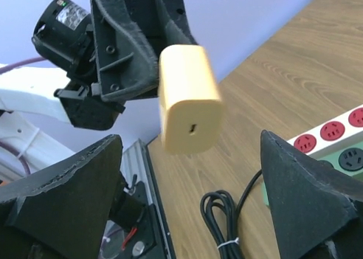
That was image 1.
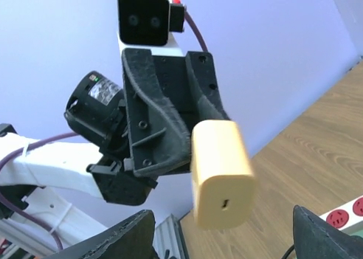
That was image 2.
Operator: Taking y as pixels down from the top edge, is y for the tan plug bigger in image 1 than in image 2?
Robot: no
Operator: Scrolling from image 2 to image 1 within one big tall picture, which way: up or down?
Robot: down
